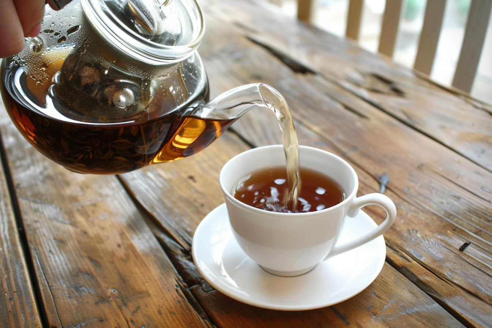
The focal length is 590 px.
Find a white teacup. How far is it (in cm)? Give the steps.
Location: (295, 228)
Edge pixels: (227, 208), (393, 221)
Size in the image = sqrt((393 - 227)^2 + (221 - 208)^2) = 167 px
Real size ≈ 12.0 cm
Depth = focal length * real size / size in the image = 590 * 12.0 / 167 = 42.4 cm
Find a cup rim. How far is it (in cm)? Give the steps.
Location: (291, 214)
Edge pixels: (219, 184), (358, 187)
Size in the image = sqrt((358 - 219)^2 + (187 - 184)^2) = 139 px
Real size ≈ 9.8 cm
Depth = focal length * real size / size in the image = 590 * 9.8 / 139 = 41.6 cm
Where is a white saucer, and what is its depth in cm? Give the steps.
Location: (283, 289)
Edge pixels: (194, 262), (377, 272)
Size in the image = sqrt((377 - 194)^2 + (272 - 262)^2) = 183 px
Real size ≈ 13.8 cm
Depth = focal length * real size / size in the image = 590 * 13.8 / 183 = 44.5 cm
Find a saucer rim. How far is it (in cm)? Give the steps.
Location: (281, 306)
Edge pixels: (197, 269), (376, 278)
Size in the image = sqrt((376 - 197)^2 + (278 - 269)^2) = 179 px
Real size ≈ 12.6 cm
Depth = focal length * real size / size in the image = 590 * 12.6 / 179 = 41.5 cm
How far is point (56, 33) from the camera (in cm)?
42.4
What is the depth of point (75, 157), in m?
0.43
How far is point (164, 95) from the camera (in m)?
0.43
